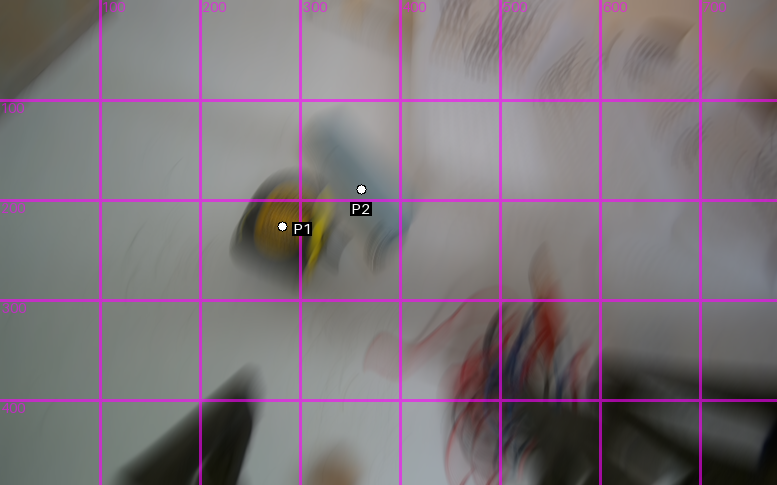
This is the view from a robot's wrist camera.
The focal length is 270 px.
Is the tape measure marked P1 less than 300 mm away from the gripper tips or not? yes
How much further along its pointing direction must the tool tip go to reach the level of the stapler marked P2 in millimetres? 169 mm
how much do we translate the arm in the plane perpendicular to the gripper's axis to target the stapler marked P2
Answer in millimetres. left 20 mm, up 21 mm
